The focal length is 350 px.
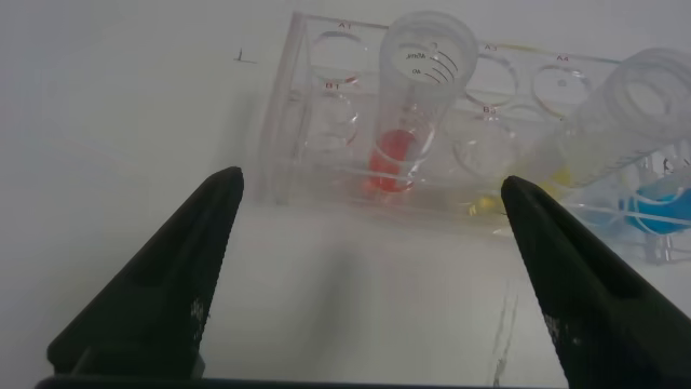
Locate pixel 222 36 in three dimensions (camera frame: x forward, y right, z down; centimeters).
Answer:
(25.7, -8.9, -11.9)

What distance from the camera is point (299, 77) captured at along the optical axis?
9.74 inches

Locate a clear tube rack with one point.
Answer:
(324, 119)

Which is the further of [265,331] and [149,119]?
[149,119]

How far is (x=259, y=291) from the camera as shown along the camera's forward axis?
199mm

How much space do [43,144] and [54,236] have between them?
6.5 centimetres

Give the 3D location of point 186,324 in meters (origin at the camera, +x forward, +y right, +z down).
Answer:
(0.079, -0.035, 0.028)

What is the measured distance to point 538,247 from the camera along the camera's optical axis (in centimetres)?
9.8

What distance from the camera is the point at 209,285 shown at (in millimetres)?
93

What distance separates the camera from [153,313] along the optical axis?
6.8 centimetres

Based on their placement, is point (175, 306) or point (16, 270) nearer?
point (175, 306)

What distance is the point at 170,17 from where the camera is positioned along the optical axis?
0.26m

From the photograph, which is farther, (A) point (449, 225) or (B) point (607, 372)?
(A) point (449, 225)

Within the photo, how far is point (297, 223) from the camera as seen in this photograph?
0.21 m

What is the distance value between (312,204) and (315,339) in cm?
7.7

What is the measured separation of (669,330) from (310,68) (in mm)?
234

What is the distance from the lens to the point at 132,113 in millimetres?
233

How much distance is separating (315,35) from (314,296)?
188mm
